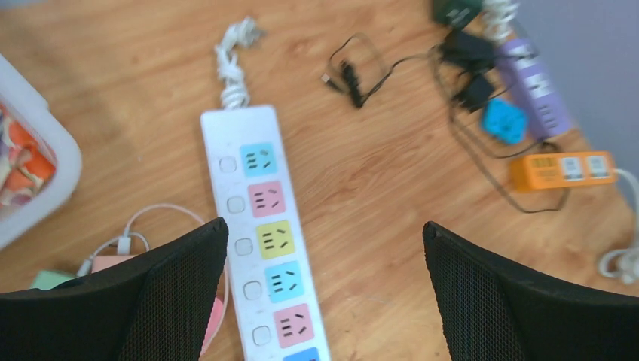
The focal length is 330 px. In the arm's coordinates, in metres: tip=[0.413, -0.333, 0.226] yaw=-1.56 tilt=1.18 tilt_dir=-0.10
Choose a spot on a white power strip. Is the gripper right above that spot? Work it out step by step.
White power strip: pixel (280, 325)
Where the gripper would land: (275, 253)
Gap right in the picture: about 0.008 m
Gap up in the picture: about -0.066 m
Picture right, in the arm's axes = (cos(yaw), sin(yaw)) = (cos(-1.56), sin(-1.56)) = (0.011, -1.000)
Picture up, in the arm's axes = (-sin(yaw), cos(yaw)) = (1.000, 0.011)
Move = gap right * picture right + gap up * picture up = 0.008 * (0.011, -1.000) + (-0.066) * (1.000, 0.011) = (-0.066, -0.009) m
Target = tip + move = (0.413, -0.333) + (-0.066, -0.009) = (0.347, -0.342) m
Distance to move = sqrt((-0.066)^2 + (-0.009)^2) = 0.067 m
Lined up (within 0.02 m)? 0.067 >= 0.02, so no
